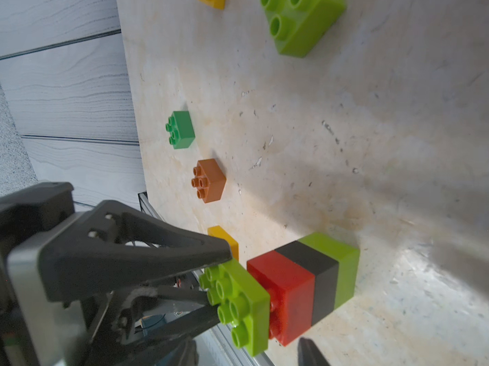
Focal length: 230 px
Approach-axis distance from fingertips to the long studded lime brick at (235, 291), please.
0.9 inches

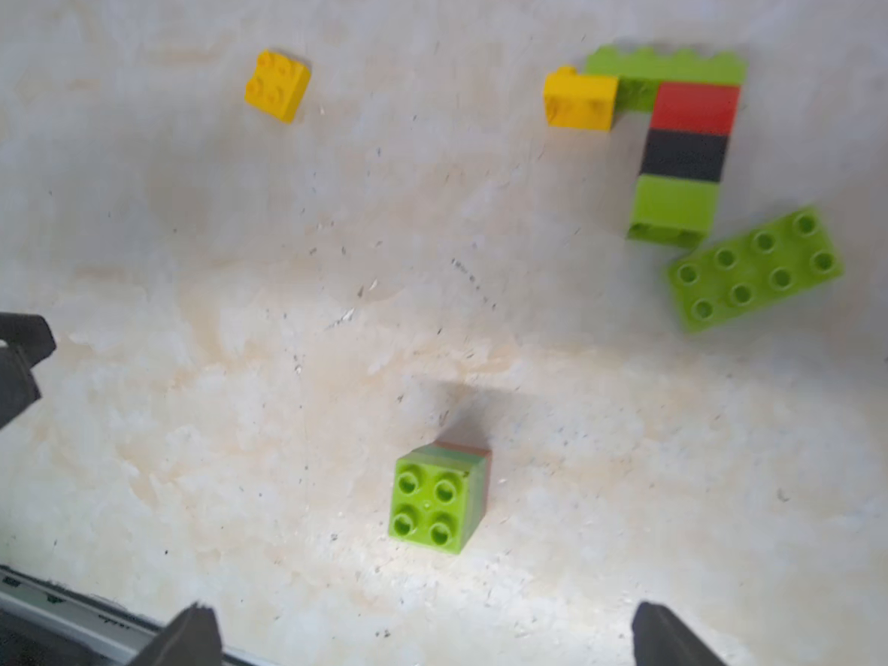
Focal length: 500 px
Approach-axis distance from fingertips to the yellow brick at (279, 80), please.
10.4 inches

